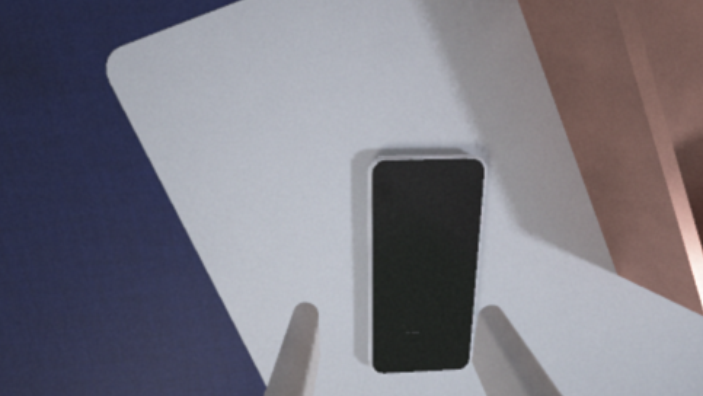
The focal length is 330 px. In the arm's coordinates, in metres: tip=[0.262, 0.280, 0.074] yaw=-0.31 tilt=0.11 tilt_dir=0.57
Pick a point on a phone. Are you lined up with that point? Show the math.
Phone: at (424, 261)
Going straight down, the gripper lands at: (363, 223)
Gap right in the picture ≈ 0.039 m
Gap up in the picture ≈ -0.022 m
Picture right, in the arm's axes = (cos(yaw), sin(yaw)) = (cos(-0.31), sin(-0.31)) = (0.952, -0.305)
Picture up, in the arm's axes = (-sin(yaw), cos(yaw)) = (0.305, 0.952)
Move = gap right × picture right + gap up × picture up = 0.039 × (0.952, -0.305) + (-0.022) × (0.305, 0.952) = (0.030, -0.033) m
New position = tip + move = (0.262, 0.280) + (0.030, -0.033) = (0.292, 0.247) m
Length of the move = √(0.030² + (-0.033)²) = 0.045 m
Lined up (within 0.02 m)? 0.045 ≥ 0.02, so no
